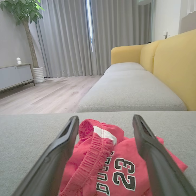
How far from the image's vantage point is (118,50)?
278.0 cm

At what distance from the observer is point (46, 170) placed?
0.202ft

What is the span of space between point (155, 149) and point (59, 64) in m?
4.17

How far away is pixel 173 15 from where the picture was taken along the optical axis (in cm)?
170.3

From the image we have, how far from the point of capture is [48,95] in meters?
2.27

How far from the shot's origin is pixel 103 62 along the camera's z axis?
373.0 cm

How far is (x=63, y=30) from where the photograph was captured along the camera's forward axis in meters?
3.69

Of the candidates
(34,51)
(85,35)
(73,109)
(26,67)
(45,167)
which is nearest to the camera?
(45,167)

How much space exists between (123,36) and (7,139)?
142.75 inches

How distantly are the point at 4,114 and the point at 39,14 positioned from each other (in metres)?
2.41

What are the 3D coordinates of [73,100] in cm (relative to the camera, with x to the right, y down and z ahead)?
(-33.9, 3.4, 187.2)

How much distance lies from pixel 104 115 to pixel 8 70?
2.58 meters

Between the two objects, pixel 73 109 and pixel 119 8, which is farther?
pixel 119 8

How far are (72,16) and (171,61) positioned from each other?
3368 millimetres

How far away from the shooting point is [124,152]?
7.39 inches

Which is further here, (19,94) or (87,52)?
(87,52)

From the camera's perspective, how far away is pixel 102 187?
0.488 feet

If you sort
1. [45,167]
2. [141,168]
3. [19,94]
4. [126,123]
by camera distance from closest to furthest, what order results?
1. [45,167]
2. [141,168]
3. [126,123]
4. [19,94]

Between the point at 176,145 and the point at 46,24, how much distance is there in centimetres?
427.4

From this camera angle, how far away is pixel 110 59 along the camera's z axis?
3668mm

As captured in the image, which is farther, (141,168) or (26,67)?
(26,67)

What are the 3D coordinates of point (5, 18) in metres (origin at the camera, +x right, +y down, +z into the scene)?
(-1.866, -1.604, 2.816)

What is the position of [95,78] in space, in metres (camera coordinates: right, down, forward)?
(-0.062, -0.479, 3.337)
